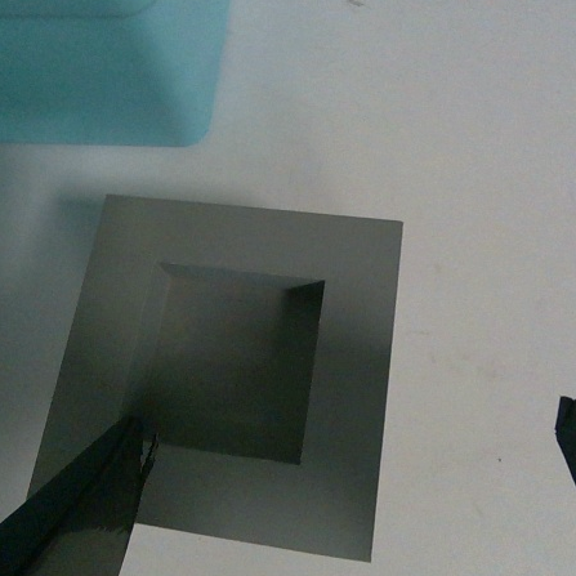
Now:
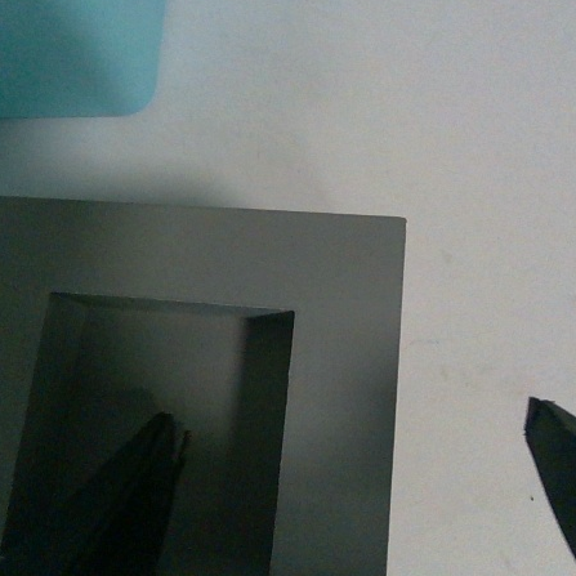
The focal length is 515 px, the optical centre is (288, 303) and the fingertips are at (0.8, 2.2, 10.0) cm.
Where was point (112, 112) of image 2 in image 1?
[177, 143]
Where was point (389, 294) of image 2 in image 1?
[388, 273]
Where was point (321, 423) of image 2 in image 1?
[342, 353]
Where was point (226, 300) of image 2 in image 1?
[277, 271]
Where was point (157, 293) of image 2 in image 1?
[230, 264]
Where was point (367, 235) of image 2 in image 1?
[374, 232]
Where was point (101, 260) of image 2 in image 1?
[191, 241]
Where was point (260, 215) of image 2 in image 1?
[298, 215]
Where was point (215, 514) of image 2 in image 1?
[263, 419]
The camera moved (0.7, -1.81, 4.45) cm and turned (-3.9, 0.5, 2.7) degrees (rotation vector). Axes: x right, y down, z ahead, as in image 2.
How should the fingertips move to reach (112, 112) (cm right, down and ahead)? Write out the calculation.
In image 1: (177, 143)
Lens distortion: small
Without the rotation = (177, 143) rotated by (3.9, -0.5, -2.7) degrees = (161, 109)
Shift in x = 161 - 112 = 49 px
Pixels from centre = 161 - 288 = -127 px
Depth = (focal length * move right - pixels from centre * move ahead) / shift = (515 * 0.7 - (-127) * 4.45) / 49 = (360.5 - (-565.15)) / 49 = 925.65 / 49 = 18.9 cm
Right of the camera = (x - centre x) * depth / focal length = (112 - 288) * 18.9 / 515 = -6.5 cm
Down from the camera = (y - centre y) * depth / focal length = (112 - 303) * 18.9 / 515 = -7.0 cm
From the fingertips = (right, down, depth) - fingertips = (-6.5, -7.0, 18.9) - (0.8, 2.2, 10.0) = (-7.3, -9.2, 8.9) cm
Between the fingers? no
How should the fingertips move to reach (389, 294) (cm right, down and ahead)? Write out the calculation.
In image 1: (388, 273)
Lens distortion: small
Without the rotation = (388, 273) rotated by (3.9, -0.5, -2.7) degrees = (382, 233)
Shift in y = 233 - 294 = -61 px
Pixels from centre = 233 - 303 = -70 px
Depth = (focal length * move down - pixels from centre * move ahead) / shift = (515 * (-1.81) - (-70) * 4.45) / (-61) = (-932.15 - (-311.5)) / (-61) = -620.65 / (-61) = 10.2 cm
Right of the camera = (x - centre x) * depth / focal length = (389 - 288) * 10.2 / 515 = 2.0 cm
Down from the camera = (y - centre y) * depth / focal length = (294 - 303) * 10.2 / 515 = -0.2 cm
From the fingertips = (right, down, depth) - fingertips = (2.0, -0.2, 10.2) - (0.8, 2.2, 10.0) = (1.2, -2.4, 0.2) cm
Between the fingers? no
